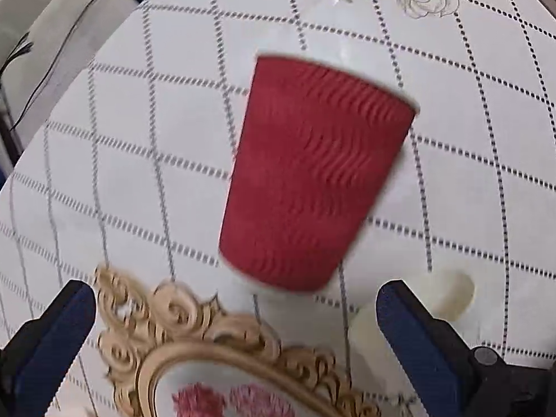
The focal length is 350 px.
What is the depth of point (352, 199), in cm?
15.1
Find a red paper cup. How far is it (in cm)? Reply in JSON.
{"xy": [323, 133], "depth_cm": 14.0}
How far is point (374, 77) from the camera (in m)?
0.206
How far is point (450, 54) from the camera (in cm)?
19.0
